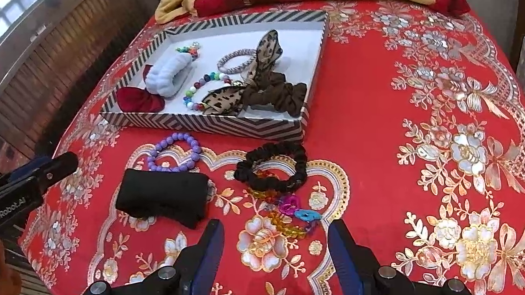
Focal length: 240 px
Could you work out the distance between the white scrunchie at (159, 80) and the striped tray at (280, 128), in centimeters? Round it. Answer in JSON. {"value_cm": 20}
Could you tell me the width of the black scrunchie at (293, 149), in centimeters? Round it. Answer in JSON. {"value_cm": 7}
